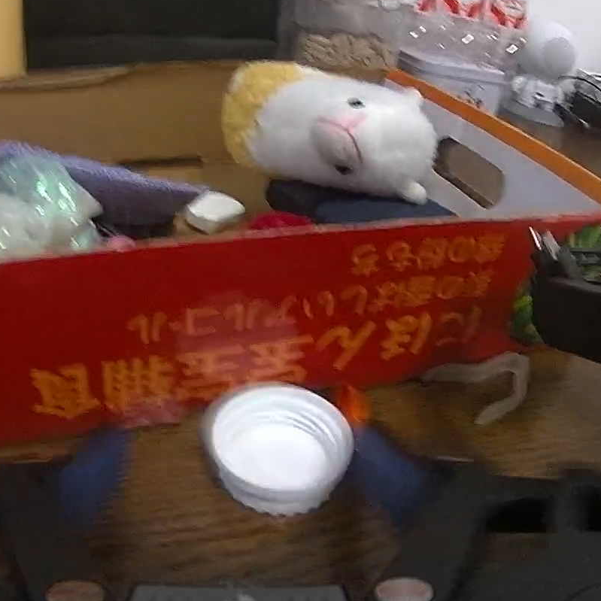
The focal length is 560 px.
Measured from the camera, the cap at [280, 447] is 0.159m away.
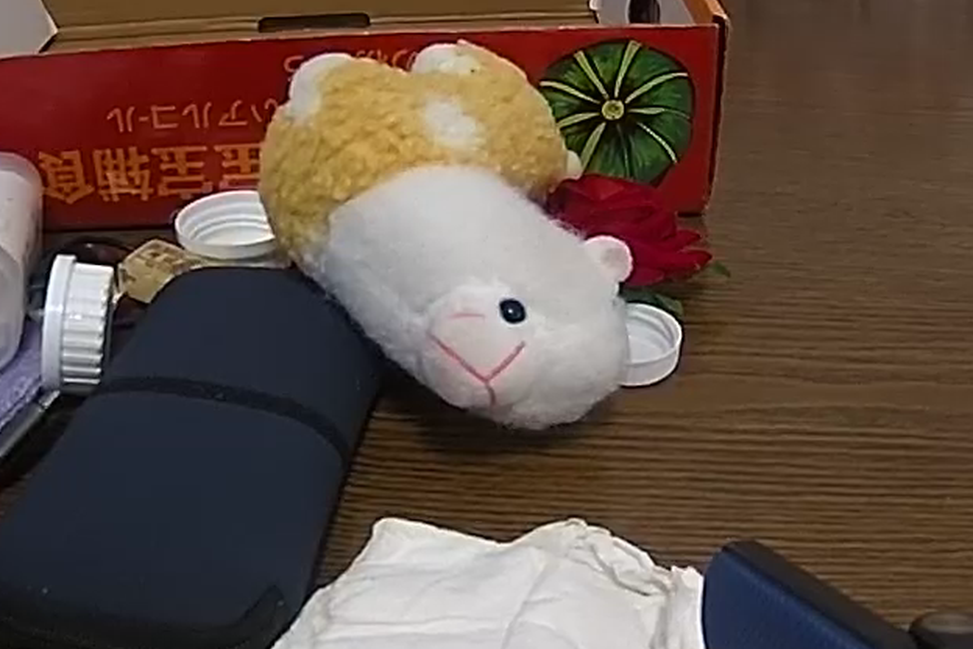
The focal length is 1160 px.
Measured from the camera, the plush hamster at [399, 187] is 0.291m away.
